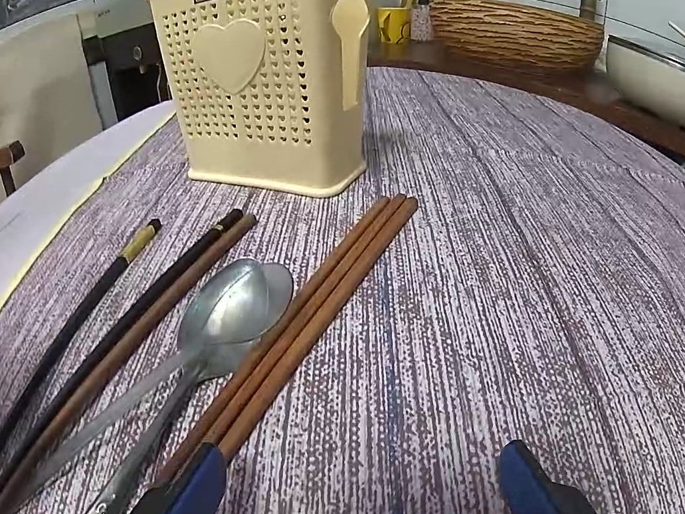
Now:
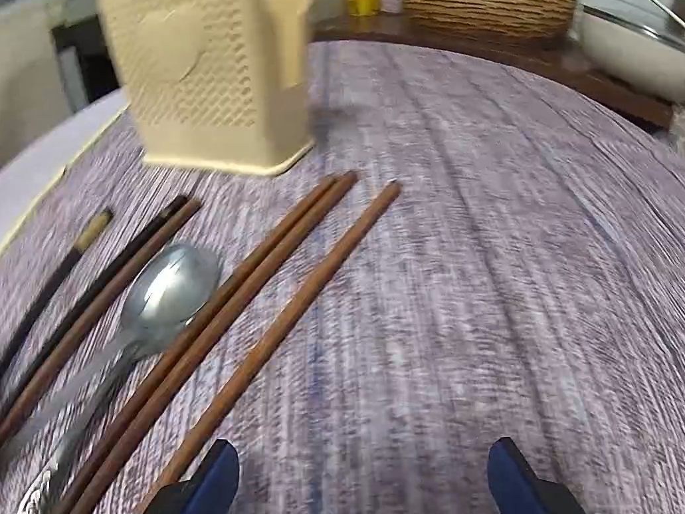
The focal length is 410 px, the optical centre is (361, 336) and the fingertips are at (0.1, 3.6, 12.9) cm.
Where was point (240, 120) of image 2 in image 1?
[296, 138]
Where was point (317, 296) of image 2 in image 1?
[387, 319]
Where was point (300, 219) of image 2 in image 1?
[358, 239]
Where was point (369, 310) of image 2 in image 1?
[440, 335]
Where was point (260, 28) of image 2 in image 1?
[322, 45]
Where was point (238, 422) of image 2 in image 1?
[314, 445]
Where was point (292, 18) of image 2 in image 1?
[354, 38]
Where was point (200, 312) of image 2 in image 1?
[269, 331]
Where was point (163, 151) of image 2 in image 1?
[211, 166]
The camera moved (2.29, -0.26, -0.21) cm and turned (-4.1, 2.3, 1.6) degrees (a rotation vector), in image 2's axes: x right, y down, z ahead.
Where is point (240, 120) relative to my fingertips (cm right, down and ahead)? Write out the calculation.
Match in image 1: (296, 138)
Lens distortion: too large to triangulate
Depth ≈ 22.0 cm
Right of the camera ≈ -7.5 cm
Down from the camera ≈ -13.3 cm
Offset = (right, down, depth) - fingertips = (-7.5, -13.3, 22.0) - (0.1, 3.6, 12.9) = (-7.6, -16.9, 9.1) cm
If I closed now, would that point be between the fingertips? no
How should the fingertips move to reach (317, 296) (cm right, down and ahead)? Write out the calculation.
Match in image 1: (387, 319)
Lens distortion: small
Without the rotation = (387, 319) rotated by (4.1, -2.3, -1.6) degrees = (370, 289)
Parallax in x = 370 - 317 = 53 px
Pixels from centre = 370 - 361 = 9 px
Depth = (focal length × move right - pixels from centre × move ahead) / parallax = (410 × 2.29 - 9 × (-0.21)) / 53 = (938.9 - (-1.89)) / 53 = 940.79 / 53 = 17.8 cm
Right of the camera = (x - centre x) × depth / focal length = (317 - 361) × 17.8 / 410 = -1.9 cm
Down from the camera = (y - centre y) × depth / focal length = (296 - 336) × 17.8 / 410 = -1.7 cm
Offset = (right, down, depth) - fingertips = (-1.9, -1.7, 17.8) - (0.1, 3.6, 12.9) = (-2.0, -5.3, 4.9) cm
If I closed now, would that point be between the fingertips? no
